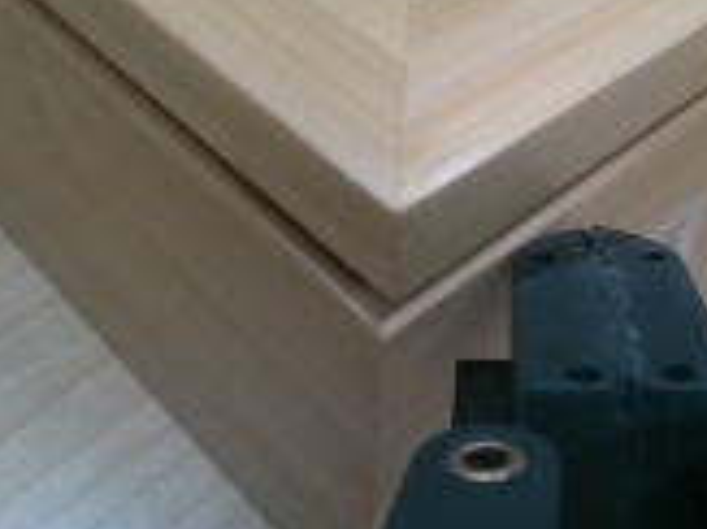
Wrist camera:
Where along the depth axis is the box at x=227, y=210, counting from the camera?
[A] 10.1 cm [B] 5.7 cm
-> [A] 10.1 cm
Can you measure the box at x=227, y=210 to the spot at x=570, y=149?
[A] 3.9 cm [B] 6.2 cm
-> [A] 3.9 cm
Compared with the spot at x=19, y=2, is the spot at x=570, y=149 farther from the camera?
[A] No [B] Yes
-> [A] No
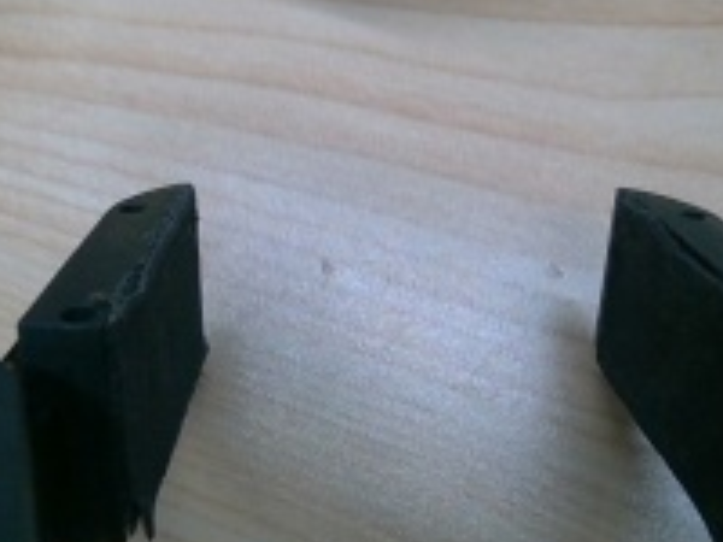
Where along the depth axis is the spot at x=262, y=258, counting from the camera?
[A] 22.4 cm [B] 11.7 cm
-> [B] 11.7 cm
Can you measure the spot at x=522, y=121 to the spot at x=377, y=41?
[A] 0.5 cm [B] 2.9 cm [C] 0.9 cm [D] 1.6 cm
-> [B] 2.9 cm
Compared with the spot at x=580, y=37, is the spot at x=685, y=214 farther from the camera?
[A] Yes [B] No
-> [B] No
